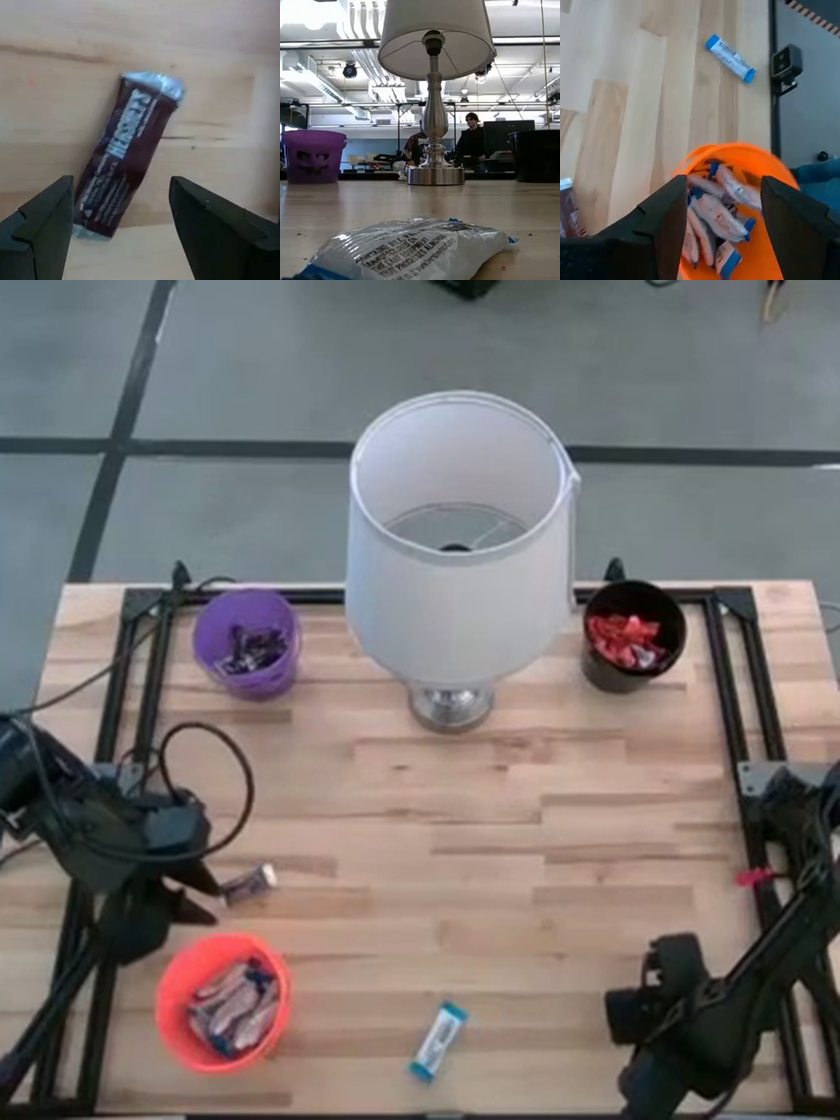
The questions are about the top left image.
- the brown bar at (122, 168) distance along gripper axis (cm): 2.0
